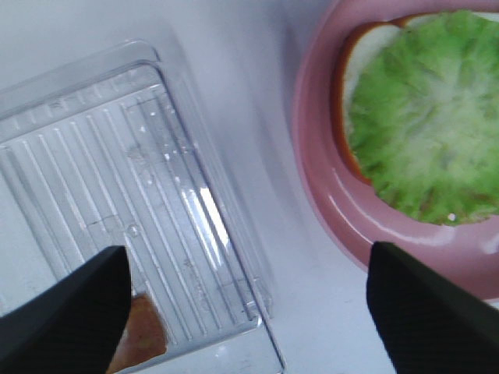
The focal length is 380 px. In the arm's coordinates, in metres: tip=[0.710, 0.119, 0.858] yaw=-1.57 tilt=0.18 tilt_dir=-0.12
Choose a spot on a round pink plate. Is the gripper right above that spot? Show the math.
Round pink plate: pixel (461, 252)
Spot straight below the gripper: (240, 182)
Gap right in the image: about 0.143 m
Gap up in the image: about -0.041 m
Image right, in the arm's axes = (cos(yaw), sin(yaw)) = (cos(-1.57), sin(-1.57)) = (0.001, -1.000)
Image up, in the arm's axes = (-sin(yaw), cos(yaw)) = (1.000, 0.001)
Move = gap right * image right + gap up * image up = 0.143 * (0.001, -1.000) + (-0.041) * (1.000, 0.001) = (-0.041, -0.143) m
New position = tip + move = (0.710, 0.119) + (-0.041, -0.143) = (0.669, -0.024) m
Distance to move = sqrt((-0.041)^2 + (-0.143)^2) = 0.149 m
Lined up (within 0.02 m)? 0.149 >= 0.02, so no
